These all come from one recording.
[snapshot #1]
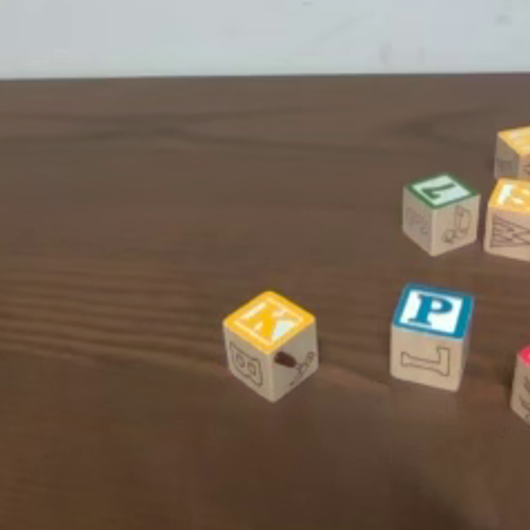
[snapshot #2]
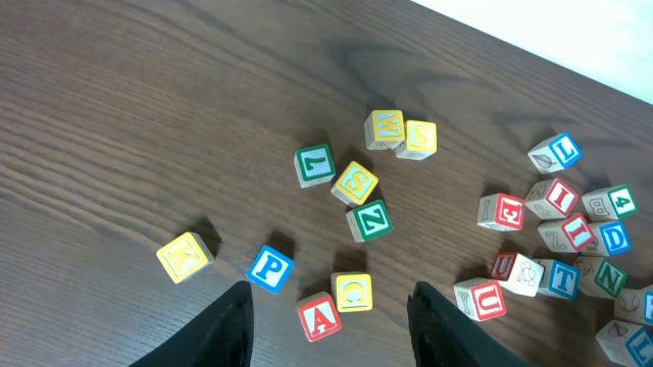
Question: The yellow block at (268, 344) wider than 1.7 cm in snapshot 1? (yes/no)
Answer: yes

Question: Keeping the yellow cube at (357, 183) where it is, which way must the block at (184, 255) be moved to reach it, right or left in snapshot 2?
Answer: right

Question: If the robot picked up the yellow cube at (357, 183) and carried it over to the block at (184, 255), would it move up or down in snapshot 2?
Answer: down

